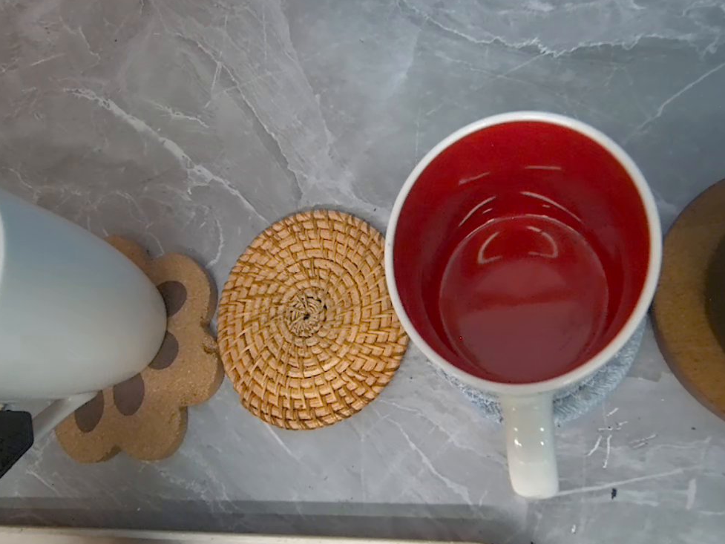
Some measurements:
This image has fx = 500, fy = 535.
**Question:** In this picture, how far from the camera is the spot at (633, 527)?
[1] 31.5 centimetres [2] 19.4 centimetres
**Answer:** 2

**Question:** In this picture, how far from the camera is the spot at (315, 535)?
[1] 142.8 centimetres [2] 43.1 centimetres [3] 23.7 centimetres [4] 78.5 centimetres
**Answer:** 3

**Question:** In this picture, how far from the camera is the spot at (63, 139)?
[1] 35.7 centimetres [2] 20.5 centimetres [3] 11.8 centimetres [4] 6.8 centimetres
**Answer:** 1

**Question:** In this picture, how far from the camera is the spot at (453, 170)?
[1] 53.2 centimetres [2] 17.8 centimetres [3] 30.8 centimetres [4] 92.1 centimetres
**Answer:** 2

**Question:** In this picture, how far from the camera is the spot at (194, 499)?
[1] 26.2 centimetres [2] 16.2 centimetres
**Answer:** 1

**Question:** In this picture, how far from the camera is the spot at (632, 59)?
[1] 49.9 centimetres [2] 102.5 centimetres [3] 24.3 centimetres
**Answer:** 3

